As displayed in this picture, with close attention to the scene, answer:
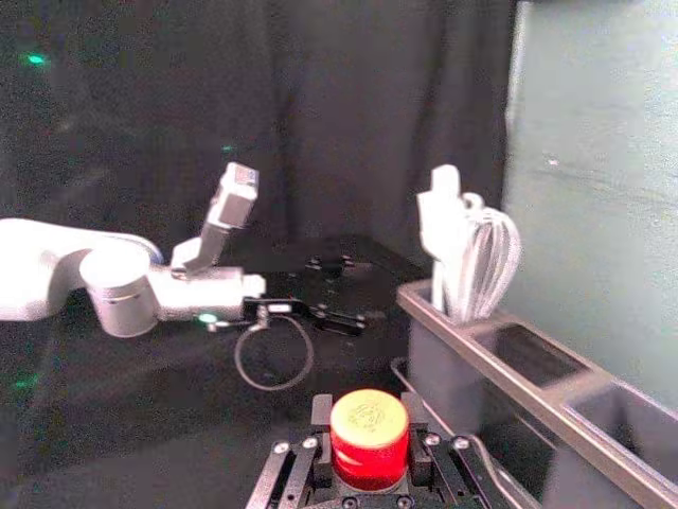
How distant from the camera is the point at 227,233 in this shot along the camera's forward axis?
371 mm

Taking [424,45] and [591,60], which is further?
[424,45]

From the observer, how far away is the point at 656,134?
663mm

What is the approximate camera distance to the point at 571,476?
23.2 centimetres

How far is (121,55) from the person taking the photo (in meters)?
0.675

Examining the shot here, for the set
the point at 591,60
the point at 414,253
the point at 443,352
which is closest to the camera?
the point at 443,352

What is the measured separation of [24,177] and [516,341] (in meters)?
0.796

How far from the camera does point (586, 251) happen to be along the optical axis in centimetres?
80.6

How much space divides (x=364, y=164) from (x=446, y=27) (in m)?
0.311

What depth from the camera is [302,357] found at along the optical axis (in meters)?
0.529

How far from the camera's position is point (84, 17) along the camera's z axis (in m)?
0.644

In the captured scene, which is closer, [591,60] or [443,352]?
[443,352]

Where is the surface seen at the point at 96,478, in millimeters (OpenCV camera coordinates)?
(-214, 198, 366)

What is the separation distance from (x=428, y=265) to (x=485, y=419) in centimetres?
64.0

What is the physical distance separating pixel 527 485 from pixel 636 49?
68.9cm

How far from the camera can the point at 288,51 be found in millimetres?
761

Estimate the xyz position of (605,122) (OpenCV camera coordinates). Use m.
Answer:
(0.471, -0.234, 0.728)
